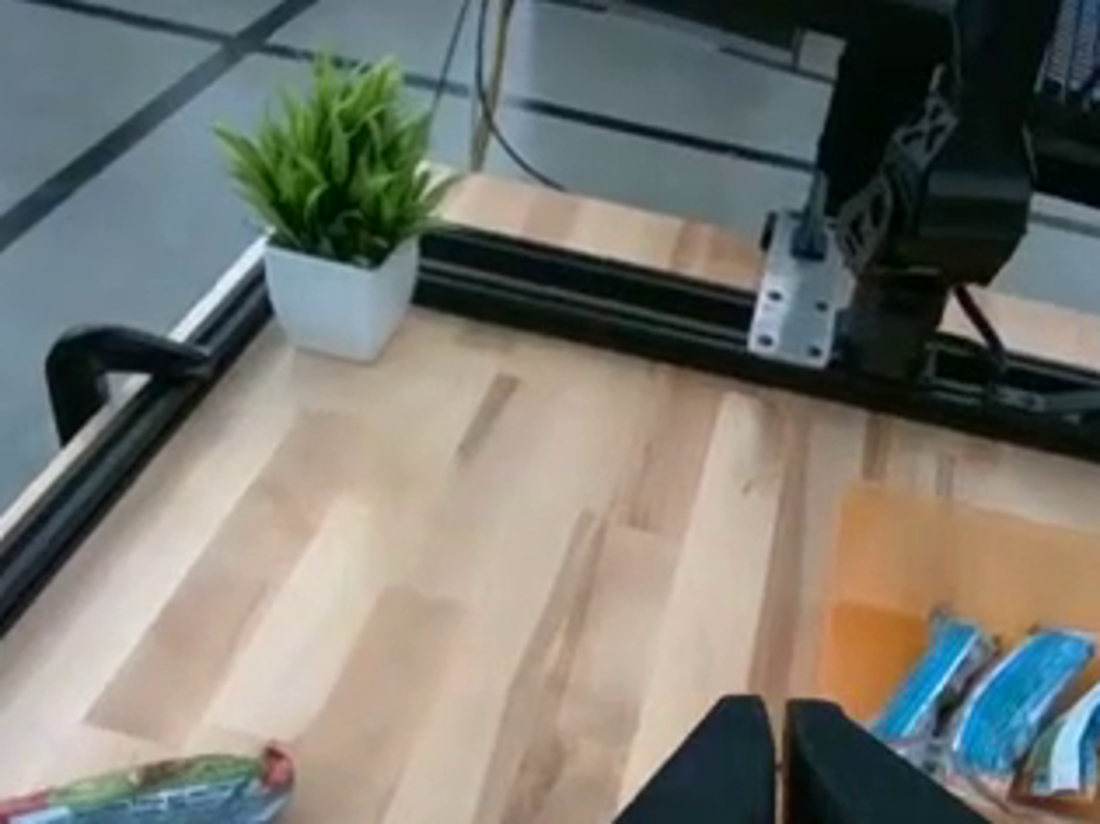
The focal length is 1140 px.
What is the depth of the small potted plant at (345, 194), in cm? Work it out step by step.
Physical span ≈ 13.5 cm
Edges: (311, 89), (390, 335)
Span in the image = √((390 − 311)² + (335 − 89)²) = 258 px
Depth = focal length × physical span ÷ span in the image = 1140 × 13.5 ÷ 258 = 59.7 cm
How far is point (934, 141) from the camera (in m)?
0.577
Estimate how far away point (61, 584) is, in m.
0.502
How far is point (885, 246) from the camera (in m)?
0.621
